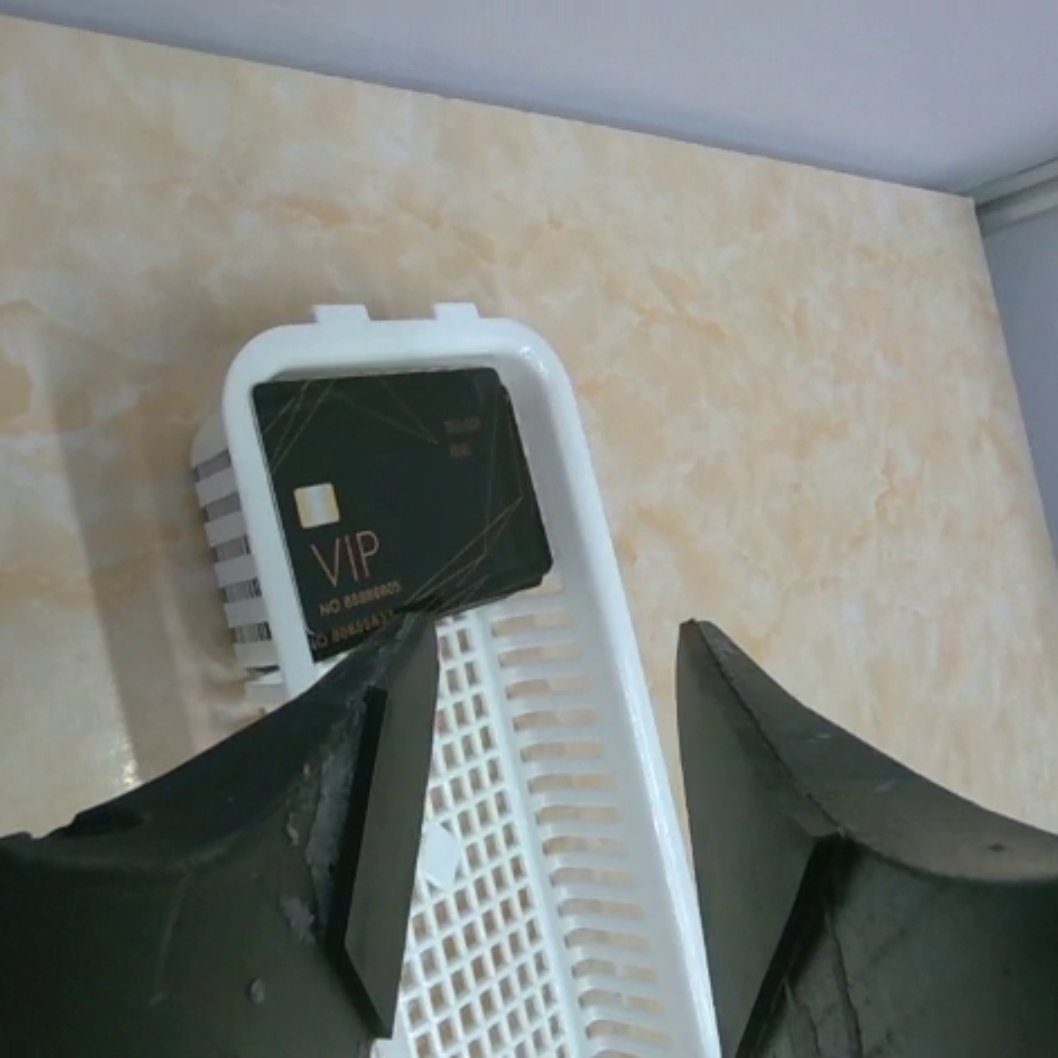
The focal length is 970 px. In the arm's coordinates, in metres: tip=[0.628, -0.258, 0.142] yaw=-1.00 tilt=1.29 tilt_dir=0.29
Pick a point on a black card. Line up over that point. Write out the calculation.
Black card: pixel (391, 447)
Spot straight below the gripper: (213, 705)
Offset right in the image ≈ 0.024 m
Offset up in the image ≈ 0.063 m
Image right, in the arm's axes = (cos(yaw), sin(yaw)) = (cos(-1.00), sin(-1.00)) = (0.540, -0.841)
Image up, in the arm's axes = (-sin(yaw), cos(yaw)) = (0.841, 0.540)
Move = offset right × image right + offset up × image up = 0.024 × (0.540, -0.841) + 0.063 × (0.841, 0.540) = (0.066, 0.014) m
New position = tip + move = (0.628, -0.258) + (0.066, 0.014) = (0.694, -0.244) m
Length of the move = √(0.066² + 0.014²) = 0.067 m
Lined up before the move (within 0.02 m)? 0.067 ≥ 0.02, so no
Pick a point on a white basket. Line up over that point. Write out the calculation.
White basket: pixel (557, 944)
Spot straight below the gripper: (213, 705)
Offset right in the image ≈ 0.114 m
Offset up in the image ≈ -0.060 m
Image right, in the arm's axes = (cos(yaw), sin(yaw)) = (cos(-1.00), sin(-1.00)) = (0.540, -0.841)
Image up, in the arm's axes = (-sin(yaw), cos(yaw)) = (0.841, 0.540)
Move = offset right × image right + offset up × image up = 0.114 × (0.540, -0.841) + (-0.060) × (0.841, 0.540) = (0.011, -0.128) m
New position = tip + move = (0.628, -0.258) + (0.011, -0.128) = (0.639, -0.386) m
Length of the move = √(0.011² + (-0.128)²) = 0.128 m
Lined up before the move (within 0.02 m)? 0.128 ≥ 0.02, so no
